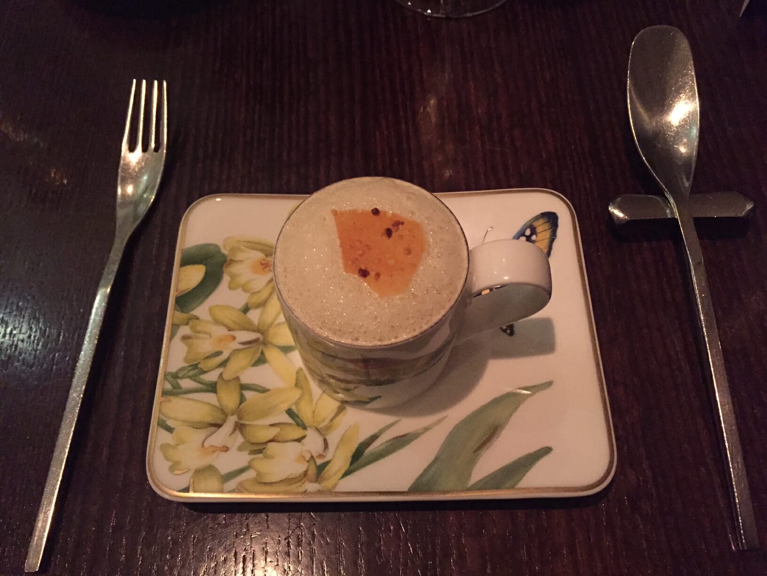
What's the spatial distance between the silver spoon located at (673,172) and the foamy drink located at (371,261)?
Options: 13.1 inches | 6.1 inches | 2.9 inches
6.1 inches
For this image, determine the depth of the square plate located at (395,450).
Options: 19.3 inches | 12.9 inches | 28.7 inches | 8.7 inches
8.7 inches
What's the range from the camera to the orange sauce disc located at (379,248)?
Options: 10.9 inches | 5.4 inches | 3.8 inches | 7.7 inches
7.7 inches
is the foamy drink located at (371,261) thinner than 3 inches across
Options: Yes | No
Yes
